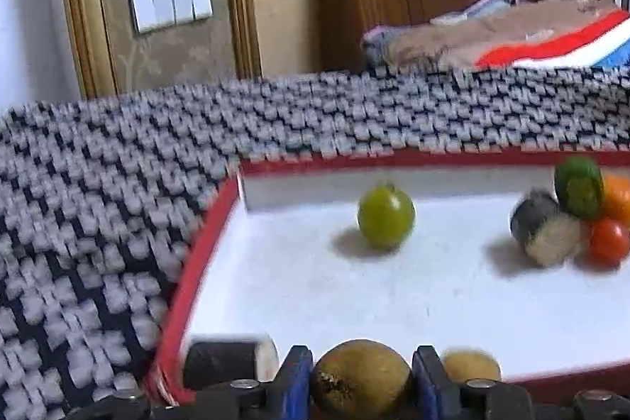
Measuring horizontal pixel position from the image's left edge, is the brown kiwi farther from that edge than the green fruit seen at (578, 187)?
[A] yes
[B] no
=> [B]
Would a robot that believes the brown kiwi is further right than the red tomato seen at (610, 240) in this view be mistaken?
[A] no
[B] yes
=> [B]
If the rule is 'grab the green fruit seen at (578, 187) unless it is farther from the camera than the brown kiwi', should the green fruit seen at (578, 187) be grabbed?
[A] yes
[B] no
=> [B]
If you ran a tape measure from the lens to each object, which of the green fruit seen at (578, 187) or the brown kiwi would give the larger reading?
[A] the green fruit
[B] the brown kiwi
=> [A]
Putting the green fruit seen at (578, 187) into the spot the green tomato seen at (385, 216) currently occupies means moving it which way in the image, right or left?
[A] left
[B] right
=> [A]
Would denying that the green tomato seen at (385, 216) is to the right of the red tomato seen at (610, 240) be a mistake?
[A] yes
[B] no
=> [B]
